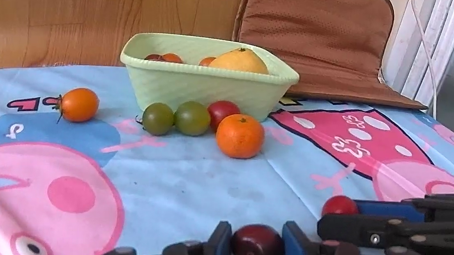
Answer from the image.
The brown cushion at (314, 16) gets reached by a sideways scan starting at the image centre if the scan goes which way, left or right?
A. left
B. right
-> B.
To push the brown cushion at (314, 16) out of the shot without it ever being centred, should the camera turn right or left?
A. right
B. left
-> B.
